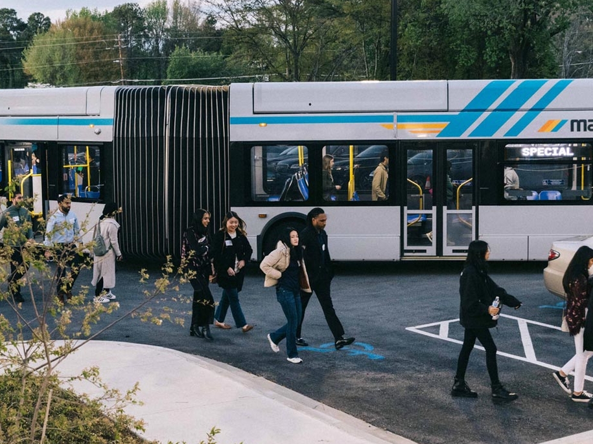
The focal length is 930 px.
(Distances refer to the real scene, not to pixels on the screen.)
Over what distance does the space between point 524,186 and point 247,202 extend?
16.8 ft

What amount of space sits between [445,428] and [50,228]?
8203 millimetres

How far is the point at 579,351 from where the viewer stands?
9.39 m

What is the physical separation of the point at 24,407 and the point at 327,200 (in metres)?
11.0

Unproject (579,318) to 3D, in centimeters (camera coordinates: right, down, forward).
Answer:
(284, 97, 922)

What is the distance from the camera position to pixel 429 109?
55.8ft

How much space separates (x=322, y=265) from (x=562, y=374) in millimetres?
3366

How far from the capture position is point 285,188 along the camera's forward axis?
17.3 m

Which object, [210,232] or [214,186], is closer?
[210,232]

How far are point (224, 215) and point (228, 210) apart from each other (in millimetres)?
124

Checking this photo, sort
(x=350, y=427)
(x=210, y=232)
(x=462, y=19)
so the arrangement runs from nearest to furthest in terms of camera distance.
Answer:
(x=350, y=427) → (x=210, y=232) → (x=462, y=19)

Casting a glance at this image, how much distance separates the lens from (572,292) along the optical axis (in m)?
9.31

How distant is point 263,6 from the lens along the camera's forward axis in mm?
47808

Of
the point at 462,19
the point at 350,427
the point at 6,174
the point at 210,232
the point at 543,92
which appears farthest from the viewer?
the point at 462,19

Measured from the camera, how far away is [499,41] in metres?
42.0

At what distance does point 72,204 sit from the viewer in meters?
18.9

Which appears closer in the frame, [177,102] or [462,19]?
[177,102]

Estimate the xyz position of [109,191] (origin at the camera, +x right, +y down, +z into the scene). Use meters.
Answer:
(-3.68, -0.61, 18.39)

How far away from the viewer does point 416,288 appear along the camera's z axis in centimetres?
1623

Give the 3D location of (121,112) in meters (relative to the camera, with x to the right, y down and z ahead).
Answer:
(-3.43, -2.14, 18.35)

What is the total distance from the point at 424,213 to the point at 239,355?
638 cm

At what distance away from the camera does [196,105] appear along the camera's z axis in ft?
58.6

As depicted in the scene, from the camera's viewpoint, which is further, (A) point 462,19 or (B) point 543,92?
(A) point 462,19
